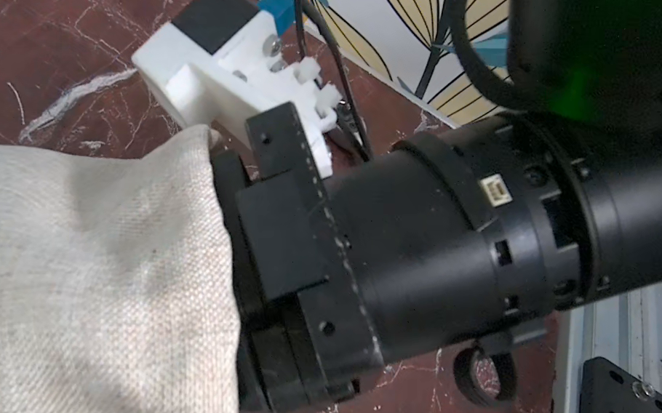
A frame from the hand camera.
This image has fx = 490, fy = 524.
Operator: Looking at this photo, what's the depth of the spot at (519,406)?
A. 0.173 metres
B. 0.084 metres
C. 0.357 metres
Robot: C. 0.357 metres
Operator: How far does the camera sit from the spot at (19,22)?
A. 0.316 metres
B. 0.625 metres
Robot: A. 0.316 metres
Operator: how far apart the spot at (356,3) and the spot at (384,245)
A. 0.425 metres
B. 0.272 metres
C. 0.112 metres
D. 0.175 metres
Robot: A. 0.425 metres
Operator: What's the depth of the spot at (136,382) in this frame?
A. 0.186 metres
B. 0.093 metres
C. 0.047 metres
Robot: B. 0.093 metres
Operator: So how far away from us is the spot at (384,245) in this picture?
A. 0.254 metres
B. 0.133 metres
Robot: B. 0.133 metres
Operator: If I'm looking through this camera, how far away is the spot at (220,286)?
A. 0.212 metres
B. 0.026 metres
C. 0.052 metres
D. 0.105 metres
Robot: D. 0.105 metres
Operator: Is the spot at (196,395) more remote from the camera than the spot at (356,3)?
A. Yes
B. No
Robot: B. No
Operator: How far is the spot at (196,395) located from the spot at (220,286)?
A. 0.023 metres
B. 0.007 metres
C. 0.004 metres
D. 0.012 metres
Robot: A. 0.023 metres
